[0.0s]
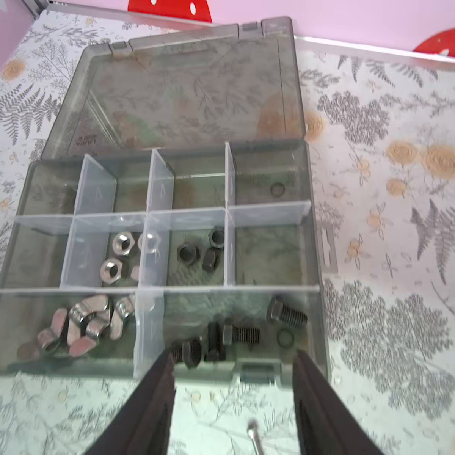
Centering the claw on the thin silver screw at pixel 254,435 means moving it 1.8 cm right and 16.2 cm down.
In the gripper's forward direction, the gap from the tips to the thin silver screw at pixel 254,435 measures 5.8 cm.
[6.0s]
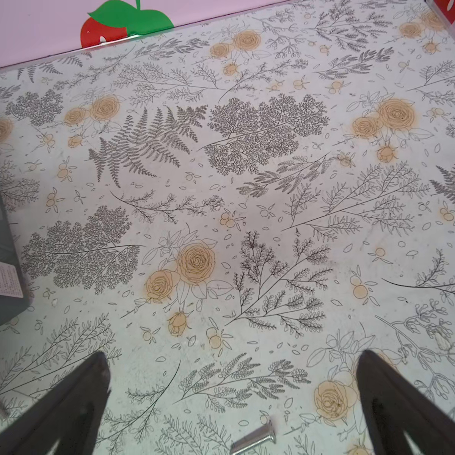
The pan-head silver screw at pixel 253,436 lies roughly 15.7 cm from the fingertips.
